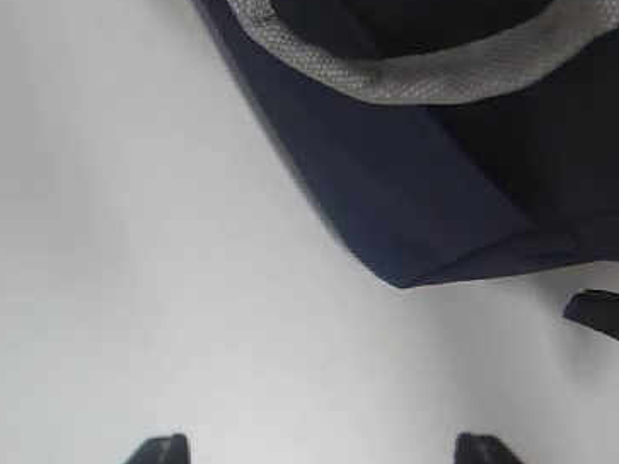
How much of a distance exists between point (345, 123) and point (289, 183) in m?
0.081

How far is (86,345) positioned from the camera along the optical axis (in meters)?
0.384

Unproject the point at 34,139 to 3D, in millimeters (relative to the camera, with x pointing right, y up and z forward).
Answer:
(-124, 42, 380)

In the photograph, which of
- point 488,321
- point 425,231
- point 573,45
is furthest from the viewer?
point 488,321

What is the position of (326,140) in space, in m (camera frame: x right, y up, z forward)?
(0.007, 0.038, 0.357)

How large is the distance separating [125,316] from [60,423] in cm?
5.7

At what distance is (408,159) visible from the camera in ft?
1.070

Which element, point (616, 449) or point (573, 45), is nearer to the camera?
point (573, 45)

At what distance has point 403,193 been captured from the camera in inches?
13.57

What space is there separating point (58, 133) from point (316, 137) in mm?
119

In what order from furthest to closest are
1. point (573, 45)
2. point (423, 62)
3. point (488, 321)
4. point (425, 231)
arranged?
point (488, 321)
point (425, 231)
point (423, 62)
point (573, 45)

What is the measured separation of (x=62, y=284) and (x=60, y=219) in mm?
30

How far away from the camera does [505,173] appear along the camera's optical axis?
0.305 metres

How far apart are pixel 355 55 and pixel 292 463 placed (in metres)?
0.209

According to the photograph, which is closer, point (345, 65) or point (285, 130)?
point (345, 65)

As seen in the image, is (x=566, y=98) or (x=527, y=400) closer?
(x=566, y=98)

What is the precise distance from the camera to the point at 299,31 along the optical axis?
29.8 centimetres

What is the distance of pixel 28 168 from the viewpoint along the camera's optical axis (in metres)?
0.379

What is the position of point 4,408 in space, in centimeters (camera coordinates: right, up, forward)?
(-13.8, -8.0, 37.4)

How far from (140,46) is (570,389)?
0.281 metres

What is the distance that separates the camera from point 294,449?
40.8 centimetres

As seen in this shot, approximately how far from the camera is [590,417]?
0.450 m

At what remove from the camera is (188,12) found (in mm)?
399
